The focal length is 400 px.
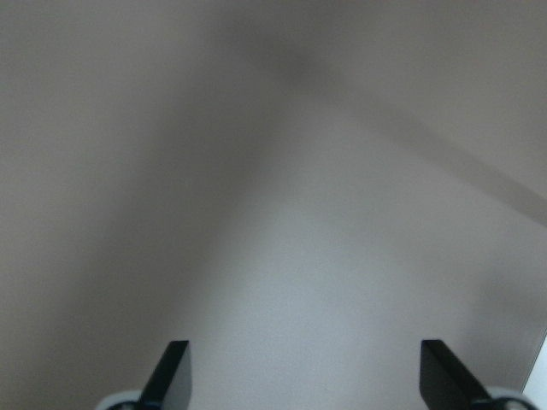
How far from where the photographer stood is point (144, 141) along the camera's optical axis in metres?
0.348

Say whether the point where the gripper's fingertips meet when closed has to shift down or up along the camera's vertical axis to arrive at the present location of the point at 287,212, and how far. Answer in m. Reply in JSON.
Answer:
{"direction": "up", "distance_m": 0.050}

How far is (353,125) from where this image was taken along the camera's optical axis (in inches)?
16.00

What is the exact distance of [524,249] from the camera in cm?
48.0

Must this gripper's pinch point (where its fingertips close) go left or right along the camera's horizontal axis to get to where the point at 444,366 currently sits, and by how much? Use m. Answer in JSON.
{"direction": "right", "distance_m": 0.042}

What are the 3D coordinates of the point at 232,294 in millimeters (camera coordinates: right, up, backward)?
(-44, -88, -376)

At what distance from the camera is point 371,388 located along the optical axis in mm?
424

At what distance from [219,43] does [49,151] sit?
0.575ft

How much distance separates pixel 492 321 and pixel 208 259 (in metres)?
0.348

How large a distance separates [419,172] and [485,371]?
10.09 inches

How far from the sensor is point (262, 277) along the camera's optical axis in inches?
15.13

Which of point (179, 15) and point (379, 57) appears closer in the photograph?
point (179, 15)

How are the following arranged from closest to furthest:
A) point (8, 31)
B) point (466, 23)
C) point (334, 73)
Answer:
1. point (8, 31)
2. point (334, 73)
3. point (466, 23)

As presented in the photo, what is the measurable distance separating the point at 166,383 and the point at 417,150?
0.381 metres

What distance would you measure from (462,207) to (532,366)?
0.748 feet

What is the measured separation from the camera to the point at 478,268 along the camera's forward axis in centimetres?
46.1

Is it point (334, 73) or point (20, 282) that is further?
point (334, 73)

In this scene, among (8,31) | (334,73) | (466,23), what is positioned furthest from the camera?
(466,23)

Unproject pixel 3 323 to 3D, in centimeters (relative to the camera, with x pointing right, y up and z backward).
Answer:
(-22.6, -10.0, -32.2)

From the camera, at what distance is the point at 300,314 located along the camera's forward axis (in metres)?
0.397

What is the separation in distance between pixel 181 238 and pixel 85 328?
111 mm

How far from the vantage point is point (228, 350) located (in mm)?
377

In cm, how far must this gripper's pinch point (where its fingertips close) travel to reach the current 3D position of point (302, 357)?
26.0

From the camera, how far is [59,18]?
0.330 meters

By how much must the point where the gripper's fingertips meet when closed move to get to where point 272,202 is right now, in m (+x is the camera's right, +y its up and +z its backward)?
(-0.017, 0.060, -0.224)

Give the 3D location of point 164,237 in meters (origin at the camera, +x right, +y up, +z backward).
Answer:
(-0.103, -0.031, -0.355)

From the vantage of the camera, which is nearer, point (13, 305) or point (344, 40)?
point (13, 305)
